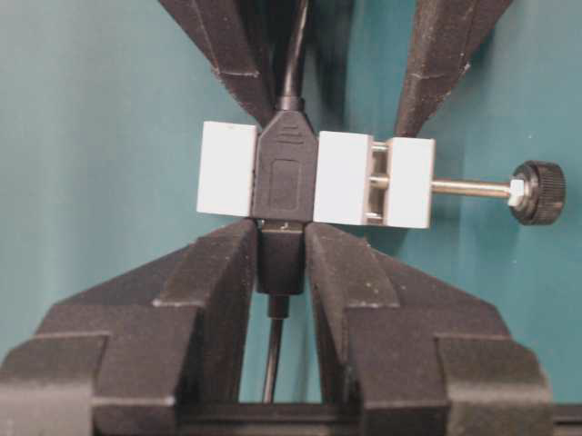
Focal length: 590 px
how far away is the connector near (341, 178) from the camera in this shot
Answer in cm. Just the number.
15.2

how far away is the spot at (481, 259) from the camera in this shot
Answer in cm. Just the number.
17.1

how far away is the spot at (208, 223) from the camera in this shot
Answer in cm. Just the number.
17.5

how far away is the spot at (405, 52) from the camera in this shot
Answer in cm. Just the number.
17.4

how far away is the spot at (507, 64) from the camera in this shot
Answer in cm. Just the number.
17.3

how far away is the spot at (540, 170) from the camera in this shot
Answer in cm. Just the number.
14.8

